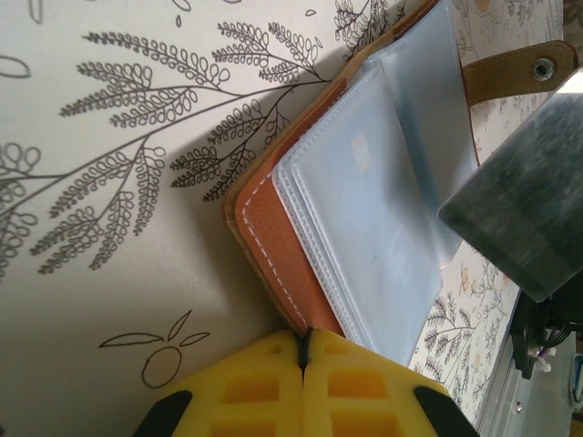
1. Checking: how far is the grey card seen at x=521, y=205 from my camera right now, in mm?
111 millimeters.
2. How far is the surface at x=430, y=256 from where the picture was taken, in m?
0.142 meters.
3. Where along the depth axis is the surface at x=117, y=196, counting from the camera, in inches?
2.5 inches.
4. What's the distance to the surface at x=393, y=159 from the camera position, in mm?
114 millimeters.
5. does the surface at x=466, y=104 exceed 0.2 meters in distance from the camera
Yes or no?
No.
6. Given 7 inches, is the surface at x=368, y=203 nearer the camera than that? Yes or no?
Yes.
